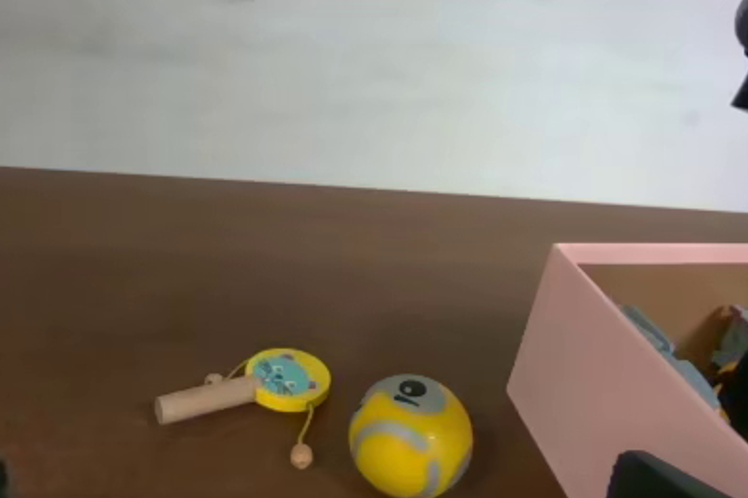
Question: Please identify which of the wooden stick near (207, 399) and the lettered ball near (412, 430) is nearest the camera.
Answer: The lettered ball

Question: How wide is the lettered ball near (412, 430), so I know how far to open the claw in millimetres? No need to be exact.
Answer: 56 mm

